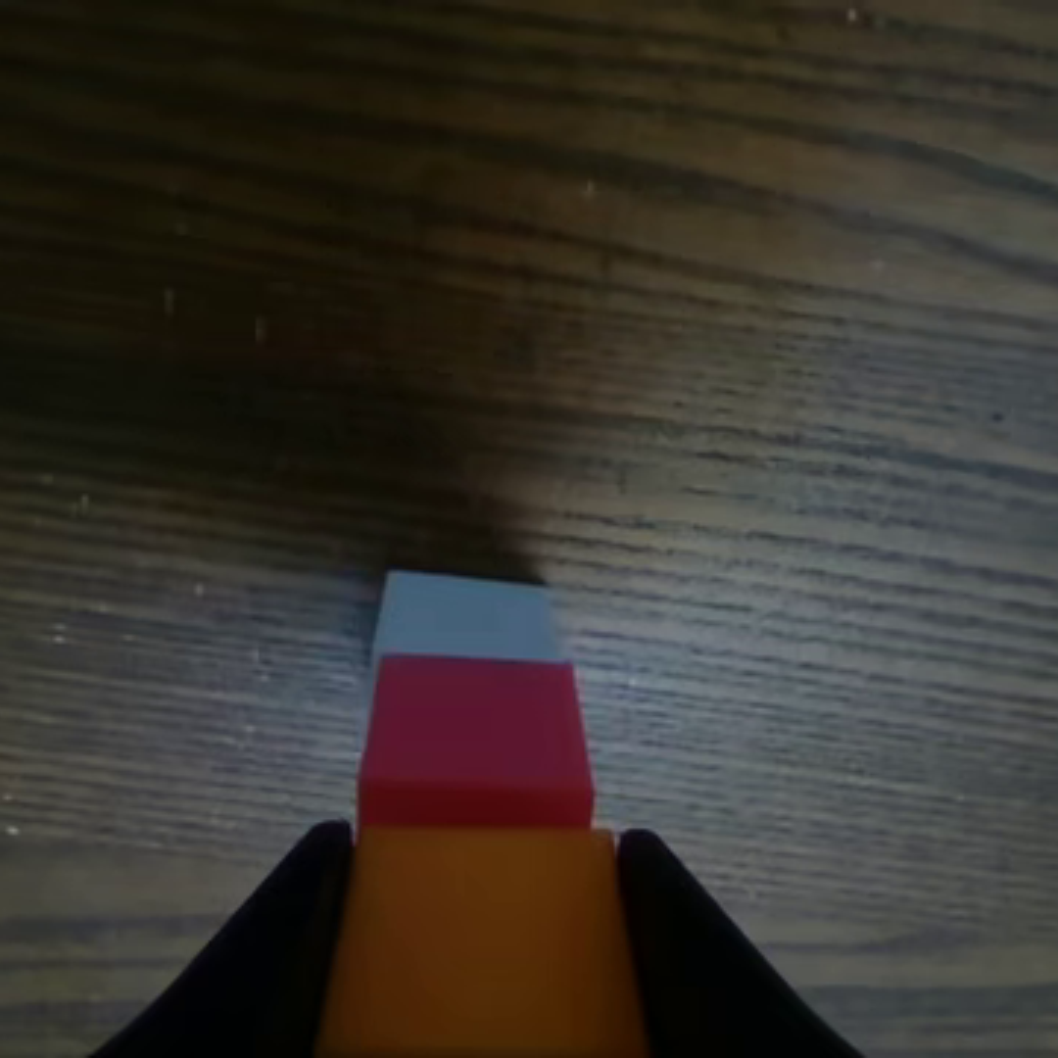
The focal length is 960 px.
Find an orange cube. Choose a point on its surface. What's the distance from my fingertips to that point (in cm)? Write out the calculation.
Where the fingertips would meet: pixel (472, 883), depth ~ 9.6 cm
Orange cube: pixel (480, 956), depth ~ 7.8 cm
Forward = object depth - fingertip depth = 7.8 - 9.6 = -1.8 cm
Right of the fingertips ~ 0.1 cm
Down from the fingertips ~ -0.1 cm
Distance = sqrt(forward**2 + right**2 + down**2) = sqrt((-1.8)**2 + 0.1**2 + (-0.1)**2) = 1.8 cm
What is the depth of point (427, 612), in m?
0.141
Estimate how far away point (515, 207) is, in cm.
13.0
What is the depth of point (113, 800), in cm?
16.5
